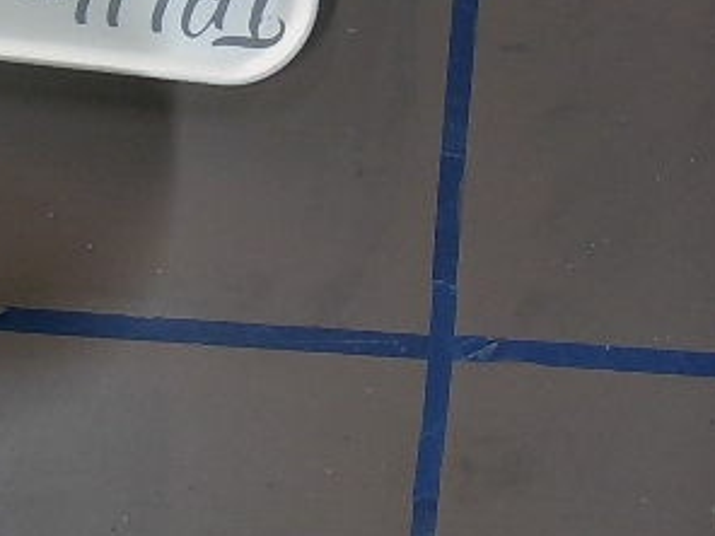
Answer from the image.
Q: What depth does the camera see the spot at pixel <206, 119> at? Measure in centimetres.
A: Approximately 44.4 cm
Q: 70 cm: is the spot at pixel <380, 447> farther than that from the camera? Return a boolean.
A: False
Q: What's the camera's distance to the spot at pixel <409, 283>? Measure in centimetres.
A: Approximately 45.1 cm
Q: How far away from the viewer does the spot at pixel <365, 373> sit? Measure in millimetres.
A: Approximately 453 mm
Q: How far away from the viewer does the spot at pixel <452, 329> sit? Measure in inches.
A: Approximately 17.8 in
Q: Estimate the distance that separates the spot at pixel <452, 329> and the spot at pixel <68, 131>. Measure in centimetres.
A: Approximately 17.1 cm
